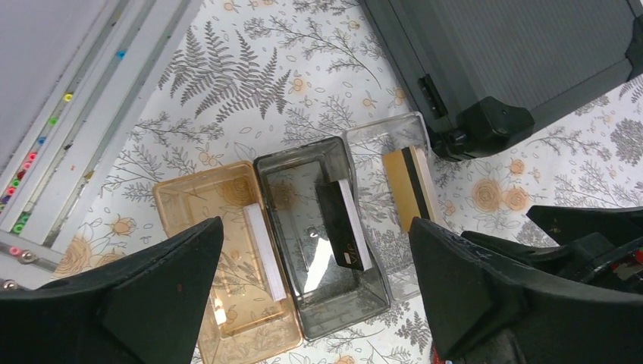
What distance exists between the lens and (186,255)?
10.6cm

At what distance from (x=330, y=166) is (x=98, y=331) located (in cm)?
27.7

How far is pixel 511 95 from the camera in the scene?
0.916ft

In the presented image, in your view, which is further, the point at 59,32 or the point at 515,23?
the point at 59,32

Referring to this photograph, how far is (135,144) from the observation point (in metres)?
0.314

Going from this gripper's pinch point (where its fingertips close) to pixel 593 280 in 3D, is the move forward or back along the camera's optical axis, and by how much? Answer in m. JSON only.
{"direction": "forward", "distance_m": 0.025}

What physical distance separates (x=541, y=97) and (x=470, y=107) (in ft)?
0.217

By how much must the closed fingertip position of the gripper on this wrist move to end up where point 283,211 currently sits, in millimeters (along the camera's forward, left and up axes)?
(187, 38, -9)

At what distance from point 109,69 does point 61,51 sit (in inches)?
2.00

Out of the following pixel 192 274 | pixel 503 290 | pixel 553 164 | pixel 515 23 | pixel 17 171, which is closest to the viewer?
pixel 503 290

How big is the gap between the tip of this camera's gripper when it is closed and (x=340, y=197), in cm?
15.2

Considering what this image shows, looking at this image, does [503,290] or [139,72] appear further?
[139,72]

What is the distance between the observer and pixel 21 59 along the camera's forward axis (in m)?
0.289

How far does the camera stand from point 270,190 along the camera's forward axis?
0.335m

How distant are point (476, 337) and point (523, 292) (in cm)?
2.6

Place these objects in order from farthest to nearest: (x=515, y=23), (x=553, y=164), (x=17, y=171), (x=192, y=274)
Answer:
(x=553, y=164) > (x=17, y=171) > (x=515, y=23) > (x=192, y=274)

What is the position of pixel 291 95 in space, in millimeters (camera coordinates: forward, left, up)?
(346, 33, 95)

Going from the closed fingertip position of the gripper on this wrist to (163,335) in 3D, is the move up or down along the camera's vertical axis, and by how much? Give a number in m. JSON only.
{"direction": "down", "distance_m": 0.024}

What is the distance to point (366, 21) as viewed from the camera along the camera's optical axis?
36.7cm

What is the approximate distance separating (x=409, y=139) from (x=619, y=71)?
0.641 ft

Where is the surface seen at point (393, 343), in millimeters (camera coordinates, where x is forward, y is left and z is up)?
(351, -76, -171)

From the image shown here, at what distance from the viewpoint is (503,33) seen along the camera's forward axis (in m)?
0.280

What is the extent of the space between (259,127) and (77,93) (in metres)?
0.180

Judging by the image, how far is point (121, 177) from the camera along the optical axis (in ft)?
1.018

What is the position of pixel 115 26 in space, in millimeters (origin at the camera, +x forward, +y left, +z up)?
(327, 211, 162)

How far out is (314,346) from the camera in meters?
0.335
